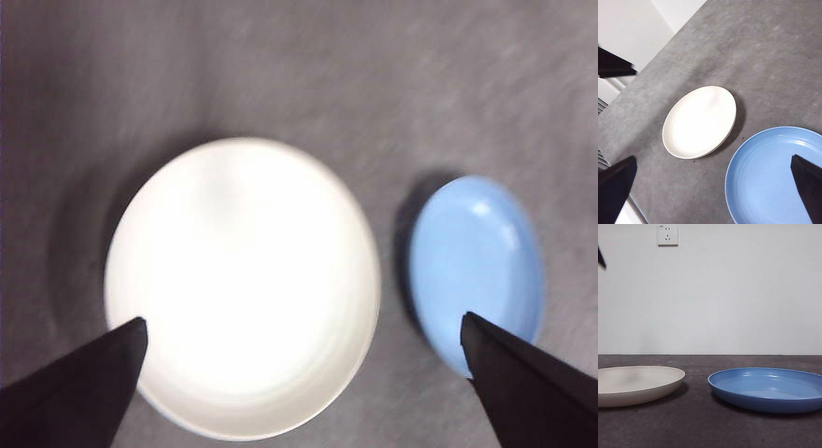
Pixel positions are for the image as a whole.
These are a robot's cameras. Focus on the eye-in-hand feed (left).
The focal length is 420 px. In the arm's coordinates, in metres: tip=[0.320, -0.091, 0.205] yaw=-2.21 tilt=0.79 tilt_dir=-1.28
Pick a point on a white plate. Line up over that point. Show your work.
White plate: at (243, 284)
Going straight down, the gripper lands at: (161, 330)
Gap right in the picture: about 0.055 m
Gap up in the picture: about 0.031 m
Picture right, in the arm's axes = (cos(yaw), sin(yaw)) = (cos(-2.21), sin(-2.21)) = (-0.597, -0.803)
Picture up, in the arm's axes = (-sin(yaw), cos(yaw)) = (0.803, -0.597)
Move = gap right * picture right + gap up * picture up = 0.055 * (-0.597, -0.803) + 0.031 * (0.803, -0.597) = (-0.008, -0.063) m
New position = tip + move = (0.320, -0.091) + (-0.008, -0.063) = (0.312, -0.154) m
Distance to move = sqrt((-0.008)^2 + (-0.063)^2) = 0.064 m
Lined up already (within 0.02 m)? 0.064 >= 0.02, so no
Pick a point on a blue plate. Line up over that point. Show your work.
Blue plate: at (478, 261)
Going straight down, the gripper lands at: (161, 330)
Gap right in the picture: about 0.317 m
Gap up in the picture: about 0.068 m
Picture right, in the arm's axes = (cos(yaw), sin(yaw)) = (cos(-2.21), sin(-2.21)) = (-0.597, -0.803)
Picture up, in the arm's axes = (-sin(yaw), cos(yaw)) = (0.803, -0.597)
Move = gap right * picture right + gap up * picture up = 0.317 * (-0.597, -0.803) + 0.068 * (0.803, -0.597) = (-0.135, -0.295) m
New position = tip + move = (0.320, -0.091) + (-0.135, -0.295) = (0.185, -0.386) m
Distance to move = sqrt((-0.135)^2 + (-0.295)^2) = 0.324 m
Lined up already (within 0.02 m)? 0.324 >= 0.02, so no
